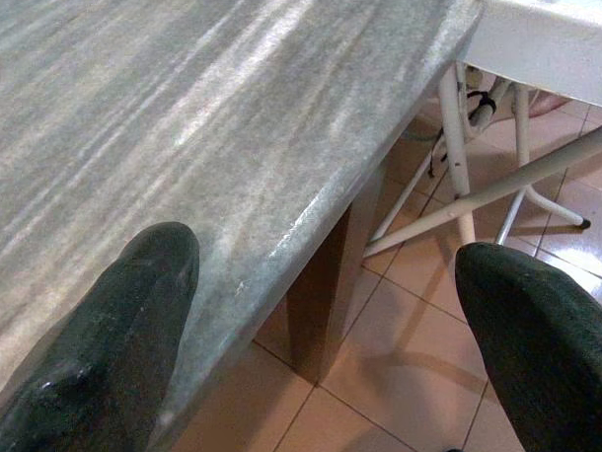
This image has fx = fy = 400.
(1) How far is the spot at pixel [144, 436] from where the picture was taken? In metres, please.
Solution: 0.073 metres.
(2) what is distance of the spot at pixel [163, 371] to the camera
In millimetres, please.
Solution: It's 80 millimetres away.
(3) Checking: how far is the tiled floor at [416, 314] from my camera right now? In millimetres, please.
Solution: Close to 854 millimetres.
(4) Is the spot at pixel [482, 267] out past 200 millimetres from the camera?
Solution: No.
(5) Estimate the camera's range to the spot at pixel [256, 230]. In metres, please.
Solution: Approximately 0.113 metres.
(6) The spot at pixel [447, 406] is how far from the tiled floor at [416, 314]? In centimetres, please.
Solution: Roughly 18.3 centimetres.
